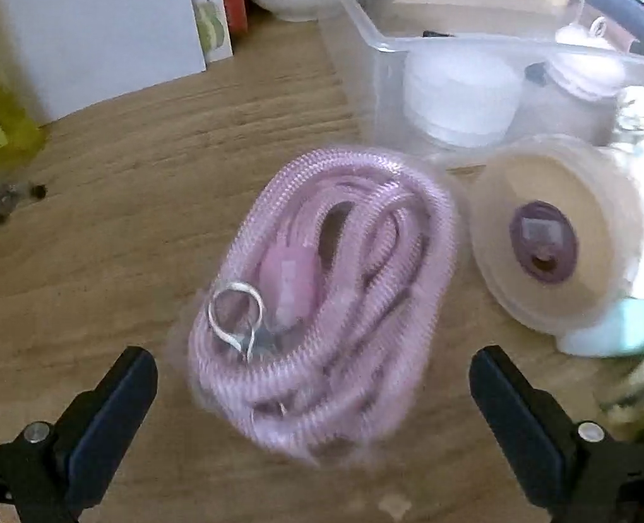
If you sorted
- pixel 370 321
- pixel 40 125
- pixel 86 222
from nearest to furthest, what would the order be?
pixel 370 321, pixel 86 222, pixel 40 125

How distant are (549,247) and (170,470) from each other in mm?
146

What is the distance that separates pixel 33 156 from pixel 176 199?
0.419ft

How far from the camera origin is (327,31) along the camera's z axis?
0.229 meters

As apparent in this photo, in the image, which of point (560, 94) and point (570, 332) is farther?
point (560, 94)

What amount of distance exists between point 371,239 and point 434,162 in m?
0.062

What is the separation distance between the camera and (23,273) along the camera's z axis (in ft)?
0.493

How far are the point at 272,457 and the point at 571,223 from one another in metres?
0.119

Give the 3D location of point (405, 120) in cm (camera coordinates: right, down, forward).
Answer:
(3.4, -5.6, 14.6)

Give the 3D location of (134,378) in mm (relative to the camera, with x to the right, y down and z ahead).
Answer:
(-49, 31, 90)

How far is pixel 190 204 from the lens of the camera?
17.0 centimetres

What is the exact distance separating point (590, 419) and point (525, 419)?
0.073 metres

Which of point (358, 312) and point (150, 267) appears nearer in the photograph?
point (358, 312)

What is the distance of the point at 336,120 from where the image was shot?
198mm

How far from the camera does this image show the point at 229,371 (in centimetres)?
10.6

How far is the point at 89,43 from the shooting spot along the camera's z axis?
0.185 m

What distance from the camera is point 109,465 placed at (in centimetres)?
7.1

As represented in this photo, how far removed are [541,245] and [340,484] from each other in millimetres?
101

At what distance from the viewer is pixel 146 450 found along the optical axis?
0.374 feet

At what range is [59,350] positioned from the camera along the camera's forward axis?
0.432ft

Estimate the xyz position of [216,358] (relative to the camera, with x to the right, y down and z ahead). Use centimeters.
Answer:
(-3.1, 2.8, 10.8)

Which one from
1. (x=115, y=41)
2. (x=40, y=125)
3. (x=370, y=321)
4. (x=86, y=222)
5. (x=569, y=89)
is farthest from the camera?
(x=40, y=125)

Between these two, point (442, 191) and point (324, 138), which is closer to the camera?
point (442, 191)
